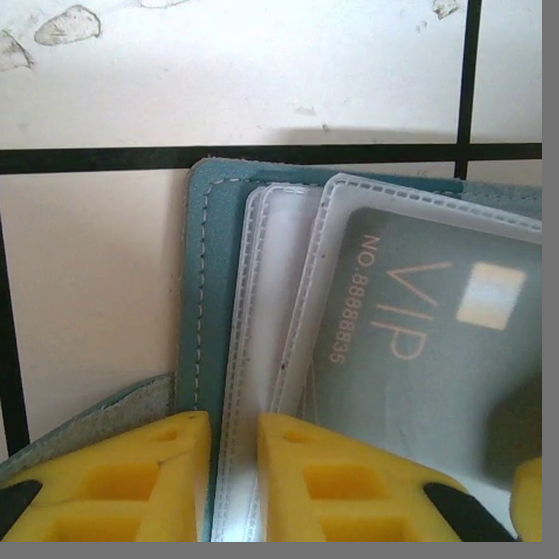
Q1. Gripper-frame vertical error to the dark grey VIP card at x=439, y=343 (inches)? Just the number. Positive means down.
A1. -0.4

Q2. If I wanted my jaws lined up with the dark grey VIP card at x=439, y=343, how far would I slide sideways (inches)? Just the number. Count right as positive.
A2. 1.9

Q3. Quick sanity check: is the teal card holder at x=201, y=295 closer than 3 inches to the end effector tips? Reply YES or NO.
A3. YES

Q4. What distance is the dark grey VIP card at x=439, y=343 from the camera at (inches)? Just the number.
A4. 4.1

